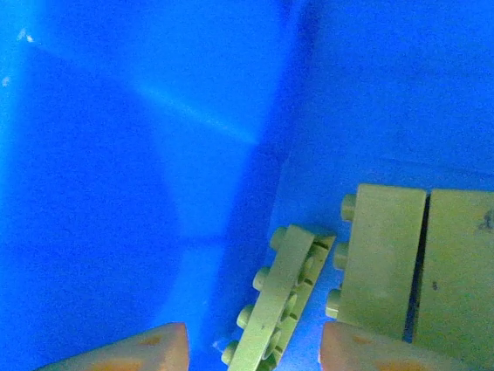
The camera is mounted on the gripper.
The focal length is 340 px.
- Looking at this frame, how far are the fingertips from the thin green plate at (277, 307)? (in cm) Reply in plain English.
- Measured from the fingertips, the thin green plate at (277, 307) is 3.1 centimeters away.
